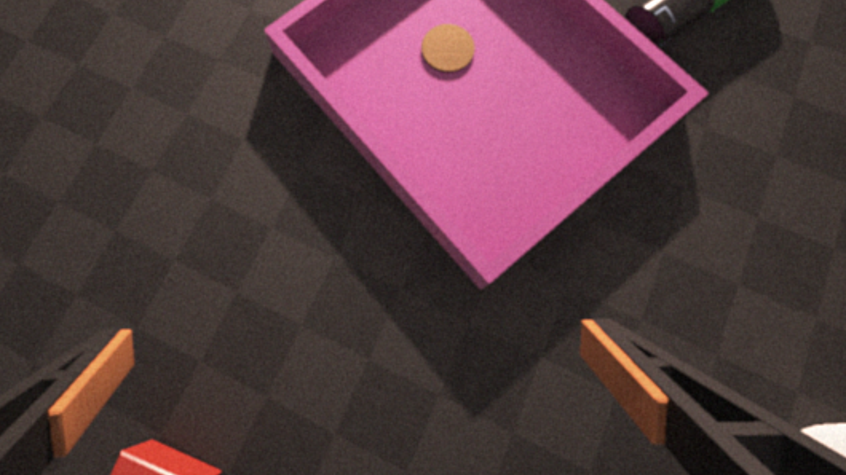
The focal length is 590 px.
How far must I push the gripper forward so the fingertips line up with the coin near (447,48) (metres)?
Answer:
0.133 metres
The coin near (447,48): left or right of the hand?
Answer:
right
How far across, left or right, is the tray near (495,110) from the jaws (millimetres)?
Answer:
right: 60 millimetres
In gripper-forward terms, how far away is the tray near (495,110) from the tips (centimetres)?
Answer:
12.1 centimetres
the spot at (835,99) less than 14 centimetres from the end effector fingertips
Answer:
no
